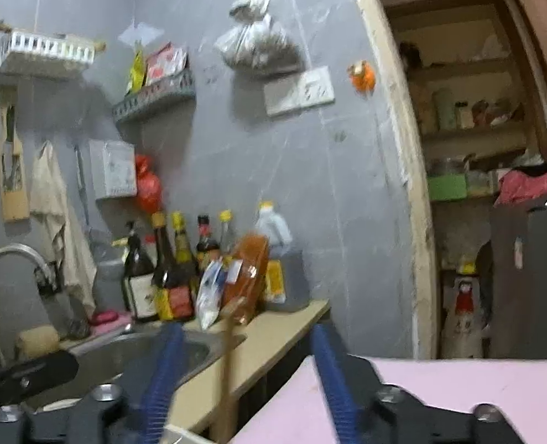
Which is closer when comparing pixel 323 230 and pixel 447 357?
pixel 323 230

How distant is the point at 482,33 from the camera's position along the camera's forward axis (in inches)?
61.39

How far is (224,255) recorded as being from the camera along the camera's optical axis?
0.845m

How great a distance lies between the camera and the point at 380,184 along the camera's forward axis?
2.402 ft

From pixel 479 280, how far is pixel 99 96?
6.053 ft

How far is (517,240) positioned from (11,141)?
5.055 ft

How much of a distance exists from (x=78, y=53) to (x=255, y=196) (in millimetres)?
607

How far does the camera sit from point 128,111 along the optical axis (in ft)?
2.964

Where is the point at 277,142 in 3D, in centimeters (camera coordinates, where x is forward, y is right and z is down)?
(82.5, 1.1, -19.6)

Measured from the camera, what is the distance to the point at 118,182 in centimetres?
85.1

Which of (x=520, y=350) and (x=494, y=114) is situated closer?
(x=520, y=350)

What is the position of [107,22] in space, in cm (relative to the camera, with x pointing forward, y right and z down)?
(90.7, -54.2, -68.7)

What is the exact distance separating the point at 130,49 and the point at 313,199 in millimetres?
826

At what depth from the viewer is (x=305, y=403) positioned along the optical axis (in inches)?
14.79

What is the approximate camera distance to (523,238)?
0.908 meters

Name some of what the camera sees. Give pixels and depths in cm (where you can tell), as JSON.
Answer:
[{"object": "pink mat", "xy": [494, 383], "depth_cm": 31.3}, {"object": "wooden chopstick", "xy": [224, 403]}]

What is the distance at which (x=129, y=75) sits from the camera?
0.992 metres

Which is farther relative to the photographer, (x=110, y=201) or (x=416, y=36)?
(x=416, y=36)
